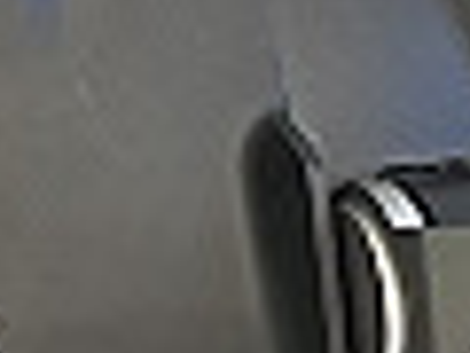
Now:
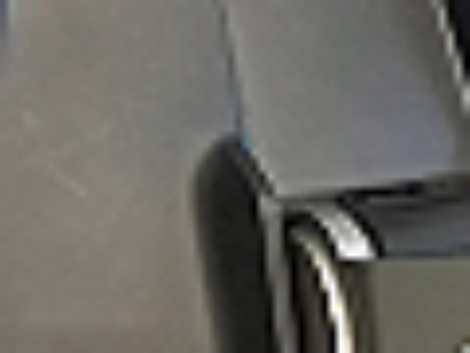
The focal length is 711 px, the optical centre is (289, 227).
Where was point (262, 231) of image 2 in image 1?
[310, 200]
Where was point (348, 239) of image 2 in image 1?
[396, 207]
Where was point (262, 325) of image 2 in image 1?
[310, 294]
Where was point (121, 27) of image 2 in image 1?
[169, 0]
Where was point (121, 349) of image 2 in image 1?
[170, 317]
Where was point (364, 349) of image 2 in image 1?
[414, 316]
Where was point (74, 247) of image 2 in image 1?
[124, 216]
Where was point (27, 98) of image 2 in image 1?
[78, 69]
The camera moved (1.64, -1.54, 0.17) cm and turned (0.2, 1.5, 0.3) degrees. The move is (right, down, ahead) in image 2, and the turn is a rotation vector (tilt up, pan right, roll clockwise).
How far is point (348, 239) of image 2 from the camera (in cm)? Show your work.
Same point in image 1: (396, 207)
Lens distortion: small
With the camera's turn undone = (396, 207) rotated by (-0.2, -1.5, -0.3) degrees = (377, 209)
Parallax in y = 209 − 239 = -30 px
Pixels from centre = 209 − 227 = -18 px
Depth = (focal length × move down − pixels from centre × move ahead) / parallax = (711 × (-1.54) − (-18) × 0.17) / (-30) = (-1094.94 − (-3.06)) / (-30) = -1091.88 / (-30) = 36.4 cm
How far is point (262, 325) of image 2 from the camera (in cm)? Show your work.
Same point in image 1: (310, 294)
Lens distortion: small
With the camera's turn undone = (310, 294) rotated by (-0.2, -1.5, -0.3) degrees = (292, 296)
Parallax in x = 292 − 262 = 30 px
Pixels from centre = 292 − 289 = 3 px
Depth = (focal length × move right − pixels from centre × move ahead) / parallax = (711 × 1.64 − 3 × 0.17) / 30 = (1166.04 − 0.51) / 30 = 1165.53 / 30 = 38.9 cm
